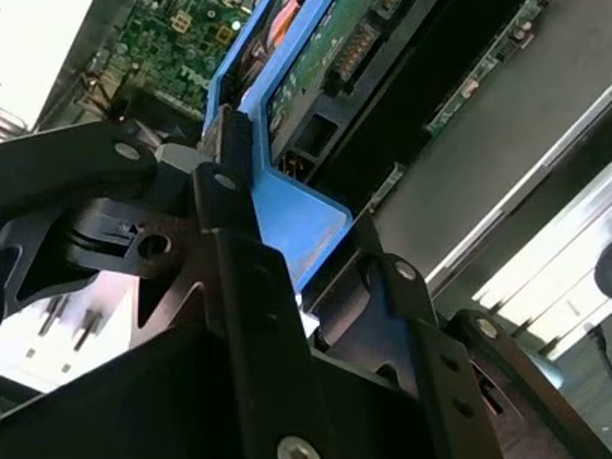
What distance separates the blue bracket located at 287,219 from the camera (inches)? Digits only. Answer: 5.3
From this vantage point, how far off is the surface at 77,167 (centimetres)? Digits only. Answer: 9.5
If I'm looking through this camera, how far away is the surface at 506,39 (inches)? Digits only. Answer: 16.8
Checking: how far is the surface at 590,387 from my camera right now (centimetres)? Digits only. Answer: 188.0
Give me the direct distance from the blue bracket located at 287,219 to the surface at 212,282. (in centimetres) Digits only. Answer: 4.7
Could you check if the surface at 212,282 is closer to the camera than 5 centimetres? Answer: no
